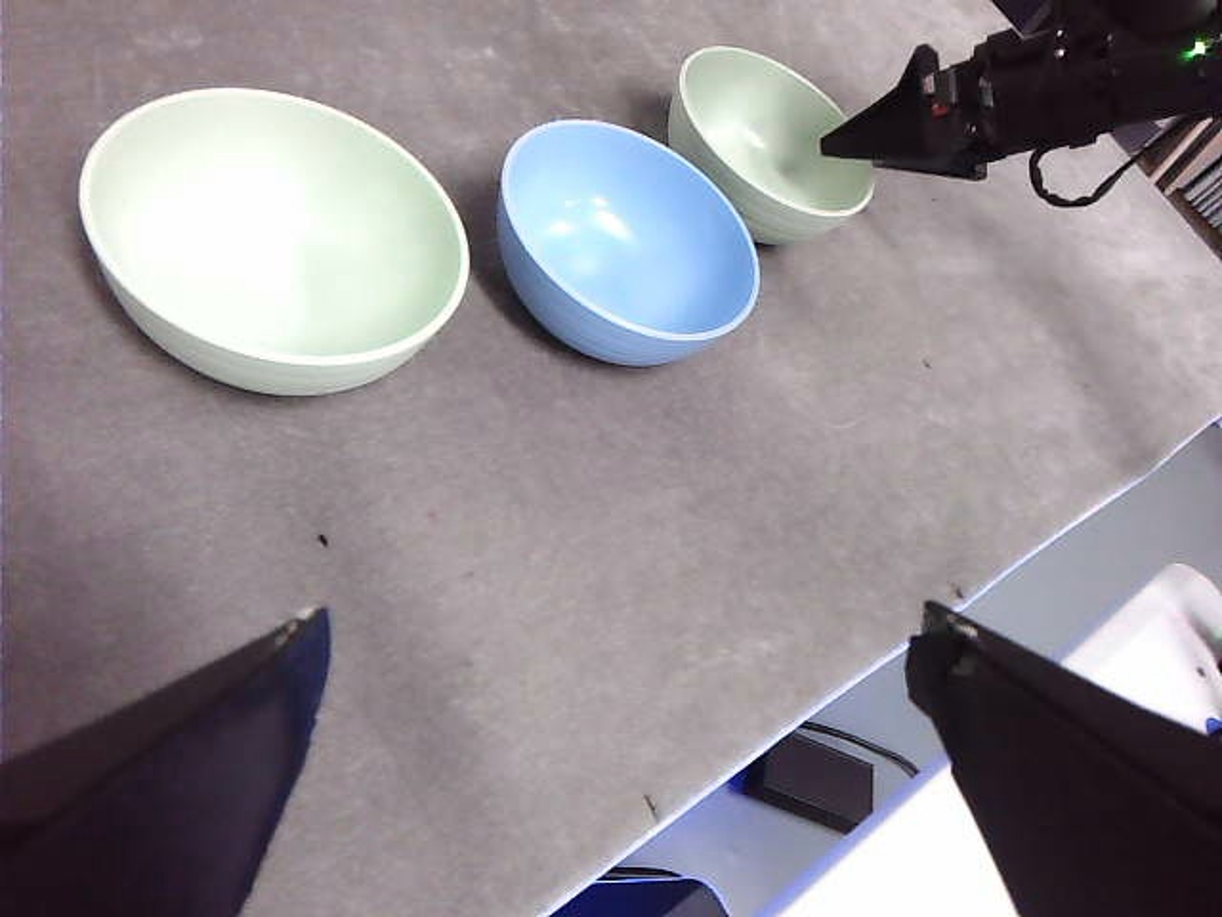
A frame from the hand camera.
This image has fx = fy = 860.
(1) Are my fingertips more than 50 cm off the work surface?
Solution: No
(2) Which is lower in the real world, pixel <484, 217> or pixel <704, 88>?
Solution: Pixel <484, 217> is lower.
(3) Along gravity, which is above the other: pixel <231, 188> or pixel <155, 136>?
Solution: It's pixel <155, 136>.
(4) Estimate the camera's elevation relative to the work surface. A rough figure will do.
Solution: It's 31 cm up.
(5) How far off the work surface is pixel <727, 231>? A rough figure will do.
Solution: It's 5 cm up.
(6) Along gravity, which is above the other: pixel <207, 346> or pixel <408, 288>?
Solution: Pixel <207, 346> is higher.
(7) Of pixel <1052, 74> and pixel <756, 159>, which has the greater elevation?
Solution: It's pixel <1052, 74>.
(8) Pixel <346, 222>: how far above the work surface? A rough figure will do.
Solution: Its height is 2 cm.
